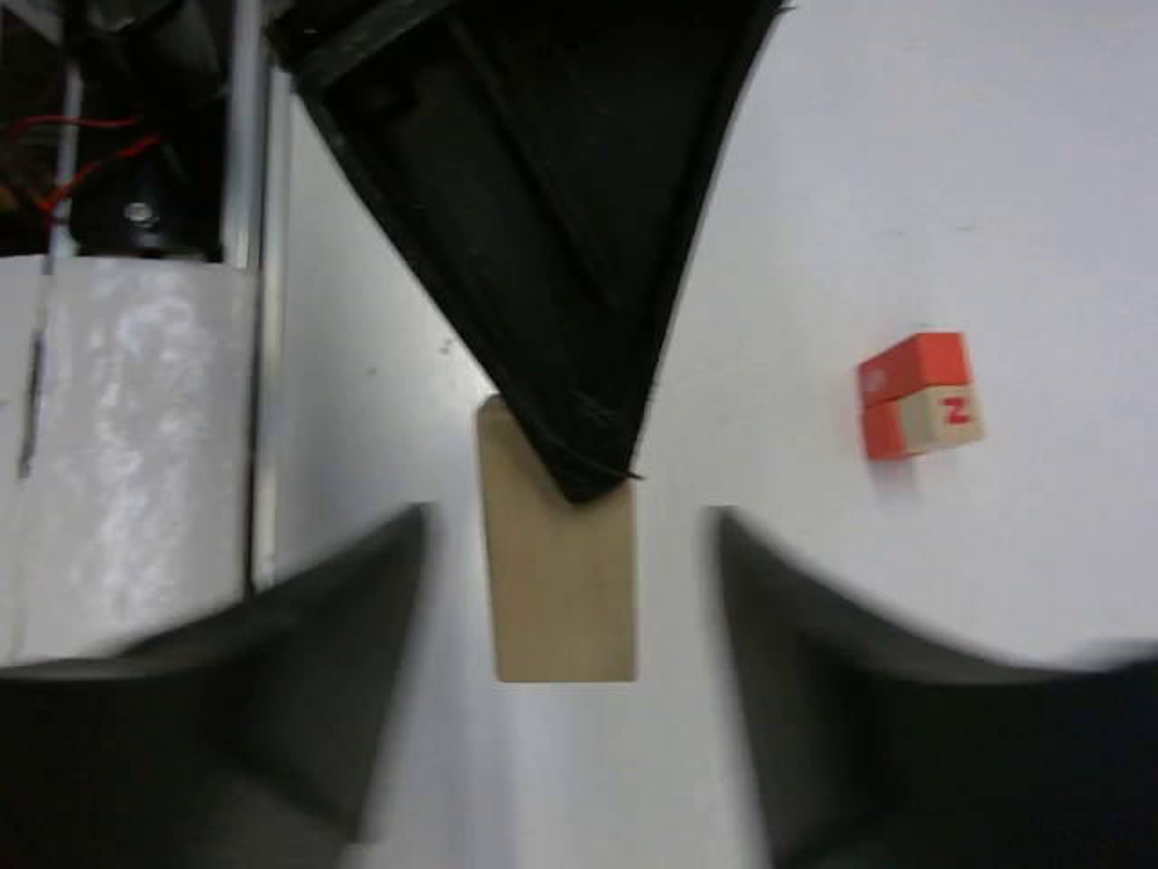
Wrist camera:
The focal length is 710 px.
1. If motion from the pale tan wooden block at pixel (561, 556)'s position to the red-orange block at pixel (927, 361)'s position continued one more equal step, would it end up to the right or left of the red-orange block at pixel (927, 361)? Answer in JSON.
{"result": "right"}
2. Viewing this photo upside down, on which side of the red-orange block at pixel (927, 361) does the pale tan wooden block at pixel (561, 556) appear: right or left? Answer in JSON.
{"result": "right"}
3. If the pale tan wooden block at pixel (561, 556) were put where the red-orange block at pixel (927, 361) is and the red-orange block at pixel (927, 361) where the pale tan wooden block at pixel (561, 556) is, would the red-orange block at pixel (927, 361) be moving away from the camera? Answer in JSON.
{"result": "no"}
